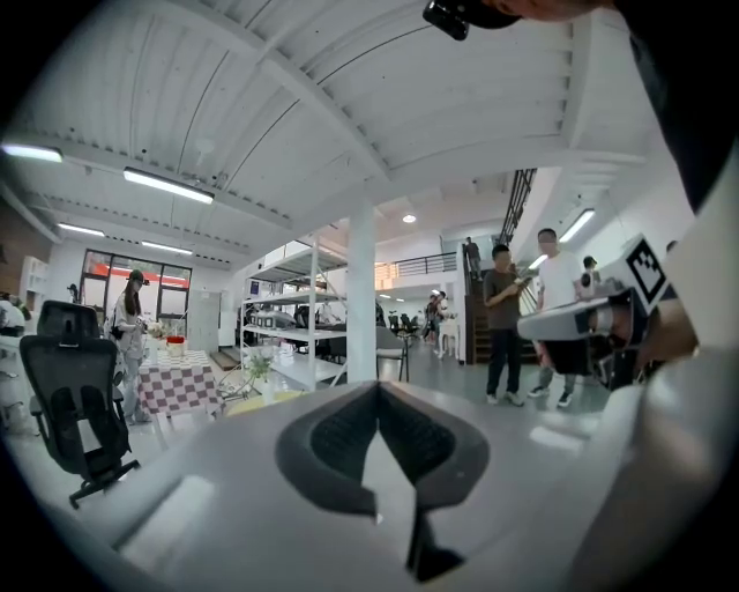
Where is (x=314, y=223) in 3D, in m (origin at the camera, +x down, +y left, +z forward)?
(-1.077, 0.883, 2.460)

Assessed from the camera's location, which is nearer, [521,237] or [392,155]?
[392,155]

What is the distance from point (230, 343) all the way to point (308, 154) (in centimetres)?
538.4

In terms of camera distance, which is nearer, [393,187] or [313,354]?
[313,354]

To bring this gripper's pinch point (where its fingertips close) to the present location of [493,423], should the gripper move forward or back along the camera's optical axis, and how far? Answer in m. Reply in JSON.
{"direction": "back", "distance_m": 0.063}

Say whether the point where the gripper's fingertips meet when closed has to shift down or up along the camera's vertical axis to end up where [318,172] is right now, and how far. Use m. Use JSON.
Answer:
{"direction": "up", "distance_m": 1.541}

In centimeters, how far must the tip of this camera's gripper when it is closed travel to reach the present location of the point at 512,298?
182.7

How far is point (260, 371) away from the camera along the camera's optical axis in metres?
0.802

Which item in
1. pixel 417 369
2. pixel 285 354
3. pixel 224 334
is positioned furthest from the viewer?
pixel 224 334

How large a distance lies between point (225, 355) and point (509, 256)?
5.971 m

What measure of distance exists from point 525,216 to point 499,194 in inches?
181.03

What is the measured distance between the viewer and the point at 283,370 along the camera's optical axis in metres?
1.745

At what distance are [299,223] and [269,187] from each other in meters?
0.794

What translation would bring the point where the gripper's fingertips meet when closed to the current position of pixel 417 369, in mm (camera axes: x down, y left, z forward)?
(1246, -764, 2738)

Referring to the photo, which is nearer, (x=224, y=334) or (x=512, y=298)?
(x=512, y=298)

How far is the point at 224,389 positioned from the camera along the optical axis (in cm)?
125.6

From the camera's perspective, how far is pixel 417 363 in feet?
10.492

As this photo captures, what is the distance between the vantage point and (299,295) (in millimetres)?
1641

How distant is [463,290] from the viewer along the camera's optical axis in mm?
3035

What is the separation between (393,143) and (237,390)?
9.401 feet

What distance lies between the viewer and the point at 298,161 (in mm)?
1602

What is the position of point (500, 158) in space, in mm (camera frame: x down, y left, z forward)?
(-1363, -1278, 1245)

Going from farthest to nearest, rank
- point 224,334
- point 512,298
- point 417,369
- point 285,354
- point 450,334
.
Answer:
point 224,334
point 450,334
point 417,369
point 285,354
point 512,298

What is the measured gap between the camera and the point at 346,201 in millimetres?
2133

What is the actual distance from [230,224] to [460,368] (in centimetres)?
497.7

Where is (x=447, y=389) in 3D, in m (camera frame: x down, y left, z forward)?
(1.193, -0.940, 1.951)

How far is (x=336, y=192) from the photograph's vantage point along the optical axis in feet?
7.247
